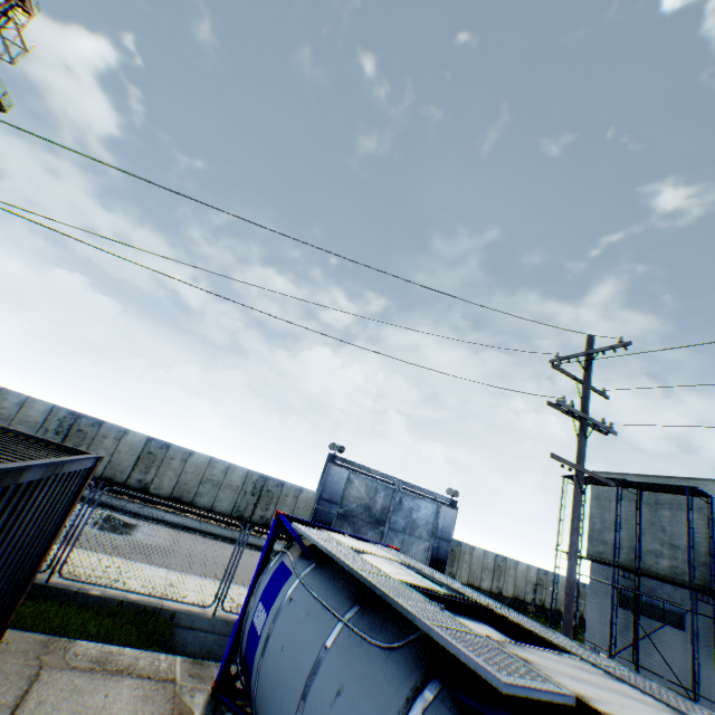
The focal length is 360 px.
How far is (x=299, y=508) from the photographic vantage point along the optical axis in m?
23.5

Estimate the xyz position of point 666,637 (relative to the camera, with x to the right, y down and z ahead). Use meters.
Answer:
(14.76, 13.37, 17.08)

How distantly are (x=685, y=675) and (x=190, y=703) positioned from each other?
22.0 m

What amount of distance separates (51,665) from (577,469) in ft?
35.7

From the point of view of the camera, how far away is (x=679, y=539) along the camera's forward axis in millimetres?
18047

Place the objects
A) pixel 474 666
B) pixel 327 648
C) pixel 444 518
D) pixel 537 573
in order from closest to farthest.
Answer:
1. pixel 474 666
2. pixel 327 648
3. pixel 444 518
4. pixel 537 573

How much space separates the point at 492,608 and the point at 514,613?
17.5 inches

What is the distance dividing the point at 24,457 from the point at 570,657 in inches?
257

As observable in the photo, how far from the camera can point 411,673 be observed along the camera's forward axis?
3.03m

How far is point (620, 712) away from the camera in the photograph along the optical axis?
2352mm

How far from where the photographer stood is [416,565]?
20.9ft

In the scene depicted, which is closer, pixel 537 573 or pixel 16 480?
pixel 16 480

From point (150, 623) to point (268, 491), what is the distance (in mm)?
15451

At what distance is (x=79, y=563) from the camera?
9492 mm

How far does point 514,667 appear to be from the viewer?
2.51 m

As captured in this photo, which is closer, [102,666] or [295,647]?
[295,647]

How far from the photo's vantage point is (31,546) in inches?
201

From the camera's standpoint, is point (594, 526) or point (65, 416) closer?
point (65, 416)

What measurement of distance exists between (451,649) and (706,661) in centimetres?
2261

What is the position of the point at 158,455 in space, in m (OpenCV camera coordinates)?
(-11.61, 5.69, 20.81)

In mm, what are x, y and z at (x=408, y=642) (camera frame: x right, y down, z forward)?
(473, 2657, 3328)

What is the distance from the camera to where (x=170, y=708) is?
18.0 feet

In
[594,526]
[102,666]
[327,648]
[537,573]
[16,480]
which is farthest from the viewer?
[537,573]
